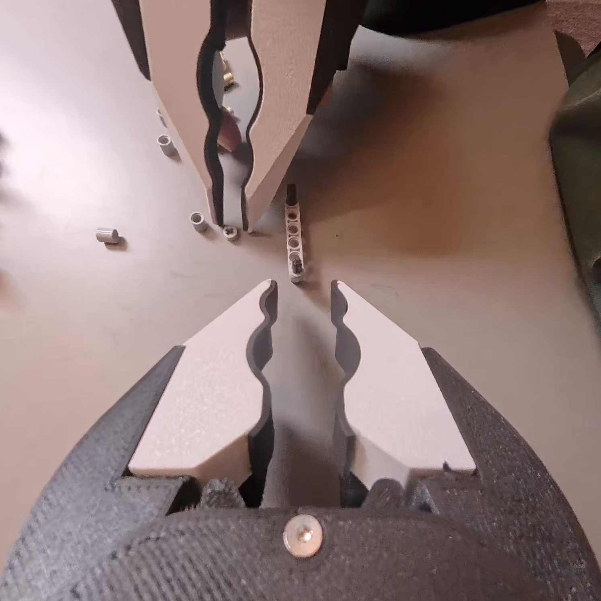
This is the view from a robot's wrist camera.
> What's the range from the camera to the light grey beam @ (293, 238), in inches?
around 6.7 in
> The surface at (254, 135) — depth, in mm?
around 140 mm
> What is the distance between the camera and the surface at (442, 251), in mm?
around 181 mm
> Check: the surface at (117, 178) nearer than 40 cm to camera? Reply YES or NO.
YES
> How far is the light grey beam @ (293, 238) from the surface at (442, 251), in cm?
around 8.4 cm
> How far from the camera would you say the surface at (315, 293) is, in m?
around 0.171 m
